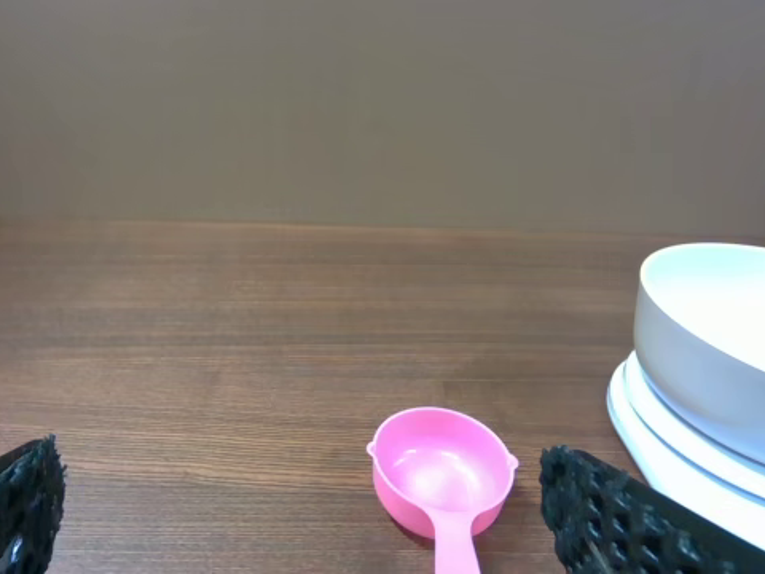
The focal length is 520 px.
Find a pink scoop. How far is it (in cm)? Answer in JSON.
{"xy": [442, 474], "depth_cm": 30.0}
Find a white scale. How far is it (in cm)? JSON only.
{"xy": [697, 455], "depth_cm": 27.6}
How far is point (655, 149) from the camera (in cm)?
56.3
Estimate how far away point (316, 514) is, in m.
0.279
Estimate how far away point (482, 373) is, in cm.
38.3
